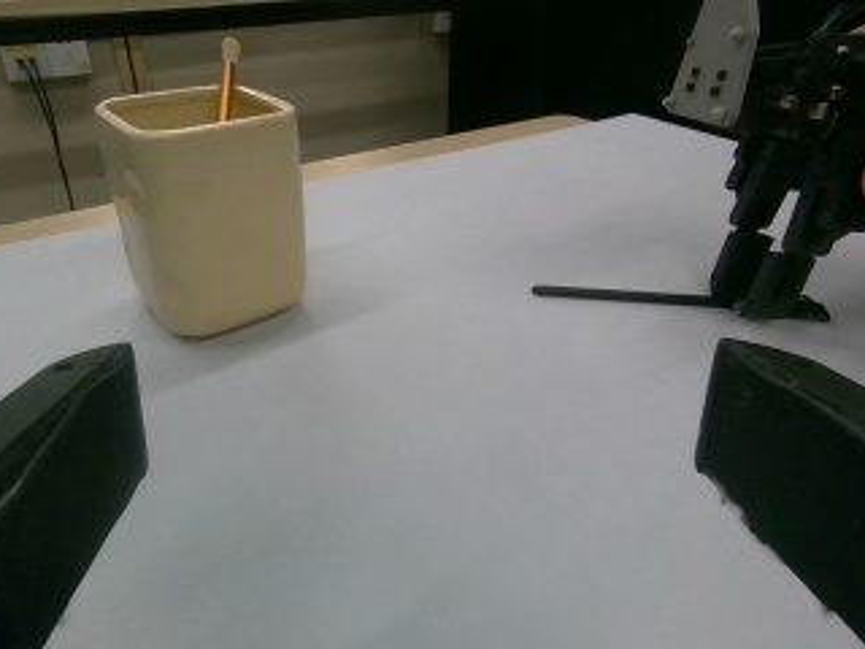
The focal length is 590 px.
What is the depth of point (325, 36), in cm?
160.4
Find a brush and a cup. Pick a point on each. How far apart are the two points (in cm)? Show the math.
Brush: pixel (628, 293), depth: about 34.3 cm
Cup: pixel (209, 209), depth: about 27.1 cm
Offset in the image plane: about 22.9 cm
Depth offset = 34.3 - 27.1 = 7.2 cm
Straight-line distance = sqrt(offset in the image plane^2 + depth offset^2) = sqrt(22.9^2 + 7.2^2) = 24.0 cm
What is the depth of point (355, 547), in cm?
20.7
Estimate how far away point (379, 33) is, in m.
1.69
